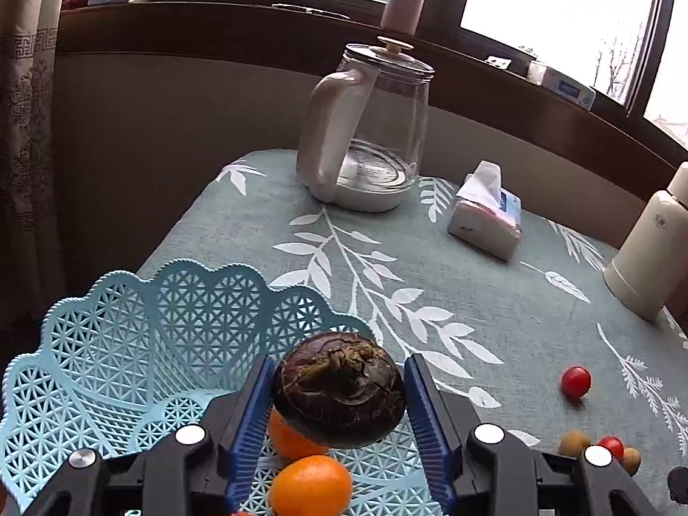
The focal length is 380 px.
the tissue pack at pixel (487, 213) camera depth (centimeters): 43.0
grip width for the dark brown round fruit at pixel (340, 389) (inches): 1.6
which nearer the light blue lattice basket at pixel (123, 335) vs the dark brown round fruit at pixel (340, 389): dark brown round fruit
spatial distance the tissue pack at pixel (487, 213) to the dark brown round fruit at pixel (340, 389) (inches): 15.4
